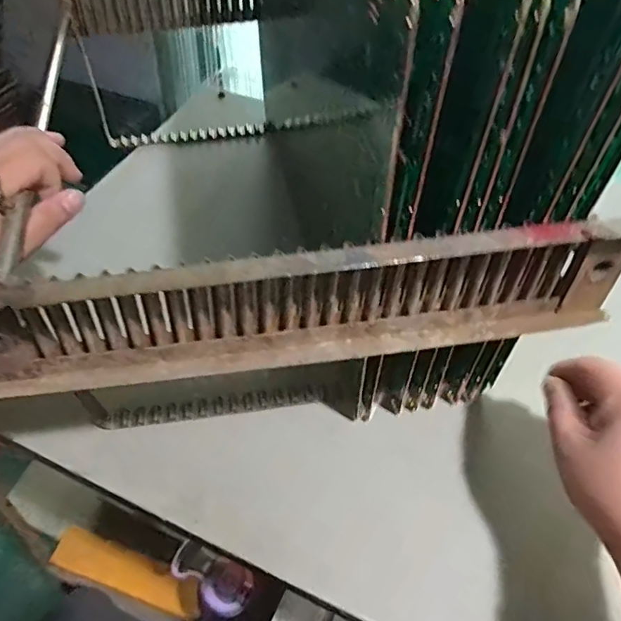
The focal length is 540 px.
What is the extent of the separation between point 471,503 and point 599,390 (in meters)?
0.138

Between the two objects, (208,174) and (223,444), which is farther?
(208,174)

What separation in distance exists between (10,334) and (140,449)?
180mm

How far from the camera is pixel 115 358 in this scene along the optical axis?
327mm

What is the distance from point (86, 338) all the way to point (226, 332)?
85 mm

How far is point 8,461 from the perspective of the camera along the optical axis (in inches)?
34.94

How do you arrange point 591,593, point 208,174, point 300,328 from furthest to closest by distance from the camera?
1. point 208,174
2. point 591,593
3. point 300,328

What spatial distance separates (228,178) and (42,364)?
0.407m

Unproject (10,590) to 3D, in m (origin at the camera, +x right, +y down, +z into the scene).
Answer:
(-0.649, 0.601, 1.128)

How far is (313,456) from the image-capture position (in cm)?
45.0

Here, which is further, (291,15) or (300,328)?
(291,15)

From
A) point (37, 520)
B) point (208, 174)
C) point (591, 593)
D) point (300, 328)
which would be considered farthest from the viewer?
point (37, 520)

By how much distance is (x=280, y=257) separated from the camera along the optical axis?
291 millimetres

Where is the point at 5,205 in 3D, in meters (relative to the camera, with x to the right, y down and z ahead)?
(-0.211, -0.073, 0.353)

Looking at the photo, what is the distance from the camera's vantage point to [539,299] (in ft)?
1.241

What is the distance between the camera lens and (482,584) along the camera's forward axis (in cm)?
39.1

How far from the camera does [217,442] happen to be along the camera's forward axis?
0.447 m

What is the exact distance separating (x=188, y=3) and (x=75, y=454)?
55.2 centimetres

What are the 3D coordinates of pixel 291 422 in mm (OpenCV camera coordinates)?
(-19, 95, 462)

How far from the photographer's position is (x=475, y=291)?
14.13 inches

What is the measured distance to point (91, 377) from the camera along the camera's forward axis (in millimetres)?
332

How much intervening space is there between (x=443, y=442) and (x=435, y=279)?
187 mm

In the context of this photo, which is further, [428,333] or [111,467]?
[111,467]
